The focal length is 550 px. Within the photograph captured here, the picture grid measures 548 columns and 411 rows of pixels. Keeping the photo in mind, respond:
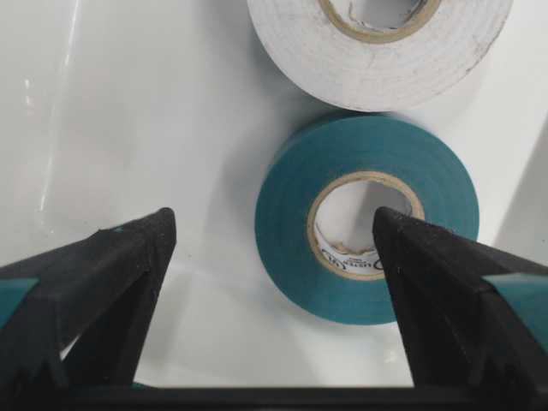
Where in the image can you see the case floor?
(129, 129)

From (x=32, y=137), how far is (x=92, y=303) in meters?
0.094

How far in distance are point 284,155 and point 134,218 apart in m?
0.063

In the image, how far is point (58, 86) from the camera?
0.598ft

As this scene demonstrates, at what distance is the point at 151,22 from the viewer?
0.178 metres

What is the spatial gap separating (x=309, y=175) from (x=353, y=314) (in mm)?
50

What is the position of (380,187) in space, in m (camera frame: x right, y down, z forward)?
(0.039, -0.005, 0.189)

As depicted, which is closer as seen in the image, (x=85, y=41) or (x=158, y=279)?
(x=158, y=279)

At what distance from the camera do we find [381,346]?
0.648ft

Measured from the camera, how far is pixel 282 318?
0.656ft

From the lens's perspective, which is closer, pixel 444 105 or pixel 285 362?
pixel 444 105

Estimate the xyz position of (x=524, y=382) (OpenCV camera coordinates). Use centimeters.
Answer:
(3.9, 2.7, 8.1)

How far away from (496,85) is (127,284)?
132 millimetres

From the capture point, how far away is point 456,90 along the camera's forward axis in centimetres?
17.9

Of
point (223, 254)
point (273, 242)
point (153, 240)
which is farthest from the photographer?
point (223, 254)

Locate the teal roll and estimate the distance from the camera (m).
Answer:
(288, 222), 0.174 m

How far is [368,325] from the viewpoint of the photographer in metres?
0.199

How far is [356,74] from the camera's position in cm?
16.0

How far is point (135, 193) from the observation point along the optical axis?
19.3 centimetres
